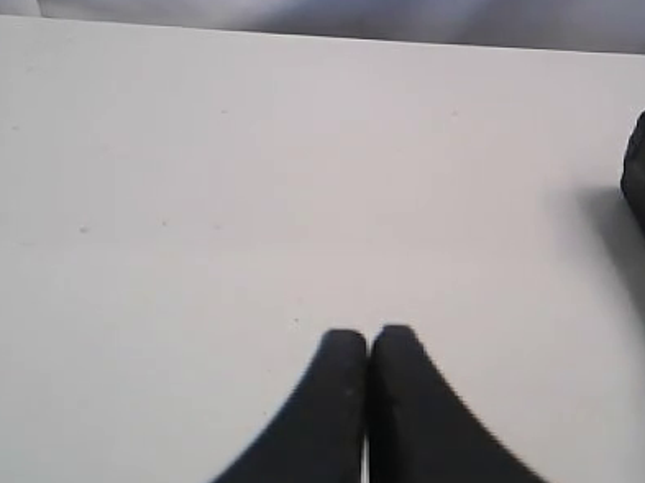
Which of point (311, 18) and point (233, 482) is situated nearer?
point (233, 482)

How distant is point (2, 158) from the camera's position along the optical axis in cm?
51.2

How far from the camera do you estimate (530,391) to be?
0.36 metres

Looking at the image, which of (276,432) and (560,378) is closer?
(276,432)

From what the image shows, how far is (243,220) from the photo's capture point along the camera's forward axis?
46.2cm

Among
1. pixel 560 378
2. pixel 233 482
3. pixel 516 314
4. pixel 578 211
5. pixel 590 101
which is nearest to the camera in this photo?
pixel 233 482

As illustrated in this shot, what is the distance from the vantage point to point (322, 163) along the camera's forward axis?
51.5 cm

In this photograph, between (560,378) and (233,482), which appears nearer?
(233,482)

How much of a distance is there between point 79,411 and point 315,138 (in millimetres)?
255

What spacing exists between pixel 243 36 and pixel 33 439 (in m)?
0.43

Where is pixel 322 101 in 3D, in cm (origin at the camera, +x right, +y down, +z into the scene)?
(0.0, -10.3, 58.7)

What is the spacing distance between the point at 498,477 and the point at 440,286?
0.34m

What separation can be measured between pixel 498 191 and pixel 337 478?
1.420 ft

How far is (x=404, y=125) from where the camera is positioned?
0.56 metres

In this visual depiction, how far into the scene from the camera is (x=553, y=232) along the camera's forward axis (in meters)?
0.46

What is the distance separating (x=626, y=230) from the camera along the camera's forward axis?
1.514 feet

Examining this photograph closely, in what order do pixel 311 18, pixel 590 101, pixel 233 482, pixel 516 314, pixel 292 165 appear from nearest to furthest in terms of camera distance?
1. pixel 233 482
2. pixel 516 314
3. pixel 292 165
4. pixel 590 101
5. pixel 311 18

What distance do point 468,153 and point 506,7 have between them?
0.39 metres

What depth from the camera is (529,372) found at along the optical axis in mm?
370

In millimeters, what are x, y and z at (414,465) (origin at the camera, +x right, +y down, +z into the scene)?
(9, 22, 79)

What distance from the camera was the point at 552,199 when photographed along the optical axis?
0.49m

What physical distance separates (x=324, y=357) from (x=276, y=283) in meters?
0.31

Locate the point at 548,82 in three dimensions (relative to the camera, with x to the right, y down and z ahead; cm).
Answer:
(17.7, -12.4, 62.0)
